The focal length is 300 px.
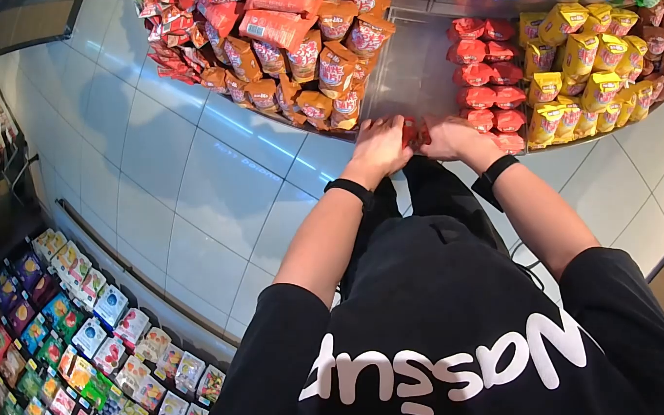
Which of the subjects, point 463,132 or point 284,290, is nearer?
point 284,290

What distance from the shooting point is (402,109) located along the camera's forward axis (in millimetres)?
697

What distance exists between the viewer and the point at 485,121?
500 millimetres

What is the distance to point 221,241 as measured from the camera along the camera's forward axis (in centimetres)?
181.5

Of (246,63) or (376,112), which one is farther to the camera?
(376,112)

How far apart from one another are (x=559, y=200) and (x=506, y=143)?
230 mm

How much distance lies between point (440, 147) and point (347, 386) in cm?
38.7

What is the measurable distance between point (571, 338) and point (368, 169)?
35.7 cm

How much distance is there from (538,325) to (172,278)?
2.404 m

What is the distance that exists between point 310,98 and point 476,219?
368 millimetres

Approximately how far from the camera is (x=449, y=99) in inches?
26.94

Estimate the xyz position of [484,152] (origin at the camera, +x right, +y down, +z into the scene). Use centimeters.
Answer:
(22.1, -8.5, 39.7)

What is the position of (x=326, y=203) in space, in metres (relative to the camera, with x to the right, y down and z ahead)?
(-0.007, -0.005, 0.393)

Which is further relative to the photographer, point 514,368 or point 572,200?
point 572,200

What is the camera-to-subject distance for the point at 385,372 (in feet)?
0.720

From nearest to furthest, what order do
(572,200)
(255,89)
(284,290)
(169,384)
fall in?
(284,290), (255,89), (572,200), (169,384)

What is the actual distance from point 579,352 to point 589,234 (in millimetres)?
178

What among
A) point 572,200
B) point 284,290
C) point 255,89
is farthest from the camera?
point 572,200

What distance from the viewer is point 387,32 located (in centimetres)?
36.8

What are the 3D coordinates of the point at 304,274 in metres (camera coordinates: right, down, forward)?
(-0.031, 0.072, 0.320)

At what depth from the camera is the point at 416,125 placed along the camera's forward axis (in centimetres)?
59.2

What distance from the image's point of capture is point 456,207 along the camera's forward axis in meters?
0.615

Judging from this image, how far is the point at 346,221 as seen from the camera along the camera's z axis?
38.4 cm
